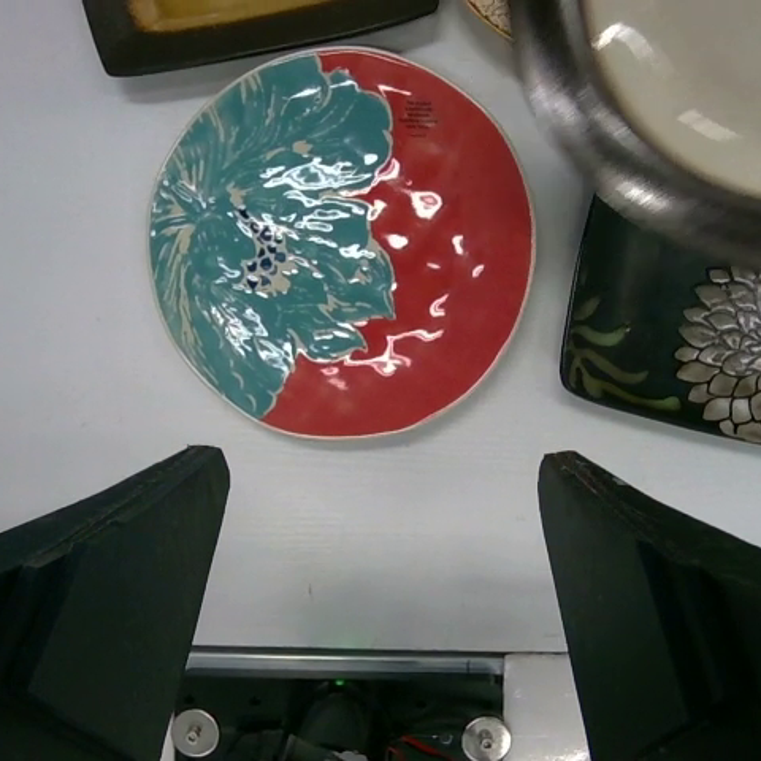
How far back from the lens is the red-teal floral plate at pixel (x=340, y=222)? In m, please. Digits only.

0.352

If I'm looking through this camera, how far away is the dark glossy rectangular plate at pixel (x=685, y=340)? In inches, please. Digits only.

13.8

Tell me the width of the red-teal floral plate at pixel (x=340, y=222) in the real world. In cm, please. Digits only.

21.2

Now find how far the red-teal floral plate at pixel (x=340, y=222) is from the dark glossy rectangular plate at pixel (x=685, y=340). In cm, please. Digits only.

20.8

